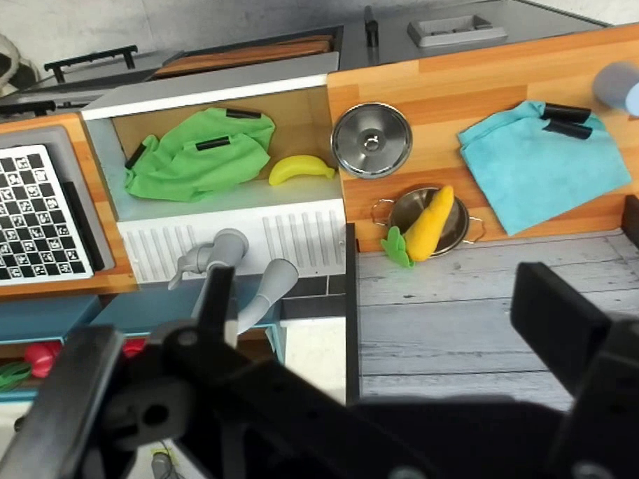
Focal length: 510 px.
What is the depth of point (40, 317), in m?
0.764
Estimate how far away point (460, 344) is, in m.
0.494
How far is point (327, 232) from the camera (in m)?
0.703
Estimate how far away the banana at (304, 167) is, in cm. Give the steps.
Real span ≈ 8.3 cm
Opposite edges: (270, 172), (326, 165)
Span in pixels = √((326 - 270)² + (172 - 165)²) = 56 px
Distance from the camera = focal length × real span / span in pixels = 510 × 8.3 / 56 = 75.6 cm
